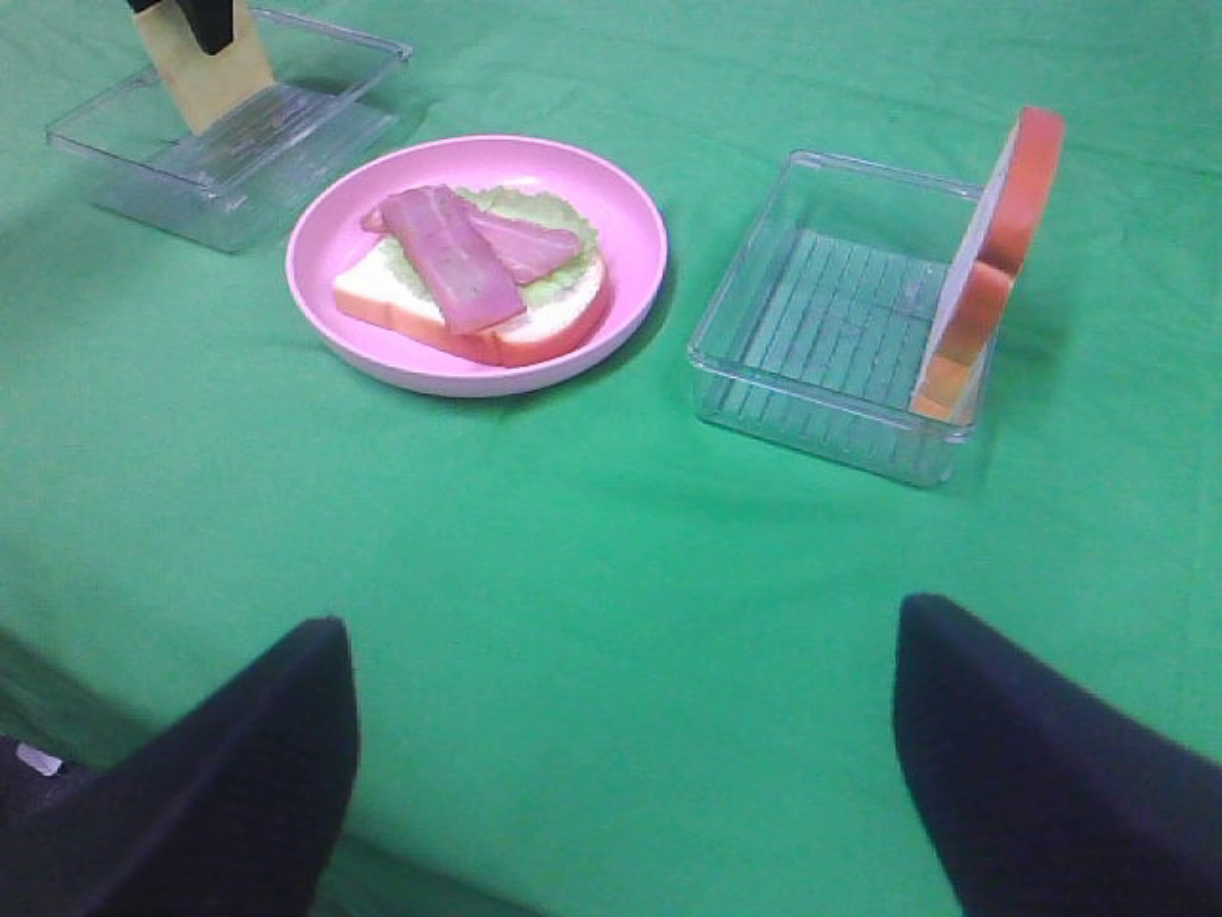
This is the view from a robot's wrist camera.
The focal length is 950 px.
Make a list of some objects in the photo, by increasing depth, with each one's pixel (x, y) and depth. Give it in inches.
- bread slice: [974, 295]; 16.3 in
- pink ham slice: [472, 291]; 19.1 in
- bread slice: [566, 306]; 19.5 in
- pink ham slice: [529, 251]; 20.1 in
- clear plastic basket: [814, 339]; 20.3 in
- pink plate: [327, 239]; 21.2 in
- green lettuce leaf: [552, 211]; 21.4 in
- clear plastic basket: [239, 180]; 23.0 in

